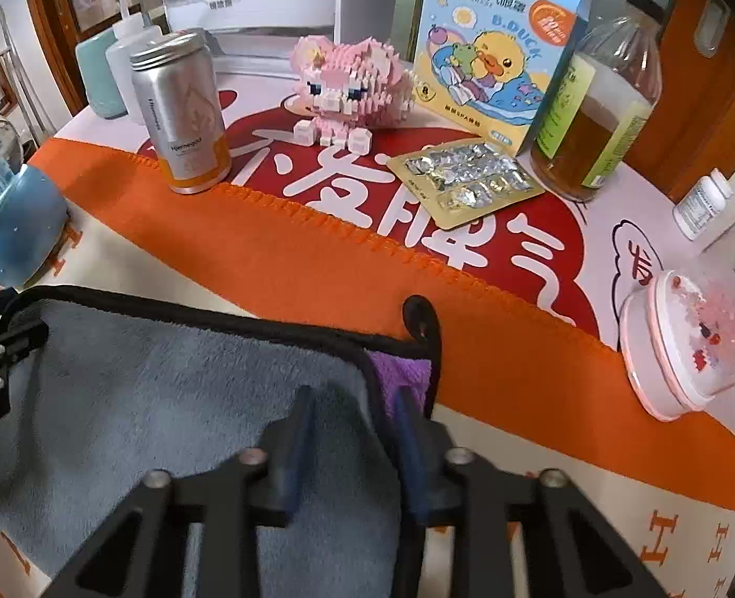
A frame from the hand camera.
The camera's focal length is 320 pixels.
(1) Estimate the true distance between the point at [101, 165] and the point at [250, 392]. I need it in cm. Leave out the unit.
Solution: 28.0
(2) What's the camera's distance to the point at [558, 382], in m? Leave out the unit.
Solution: 0.157
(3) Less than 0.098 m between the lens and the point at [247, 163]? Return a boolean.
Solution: false
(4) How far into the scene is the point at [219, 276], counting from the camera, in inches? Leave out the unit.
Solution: 6.6
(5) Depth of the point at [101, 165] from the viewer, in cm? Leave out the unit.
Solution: 21.2
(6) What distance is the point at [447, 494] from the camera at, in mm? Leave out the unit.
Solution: 68
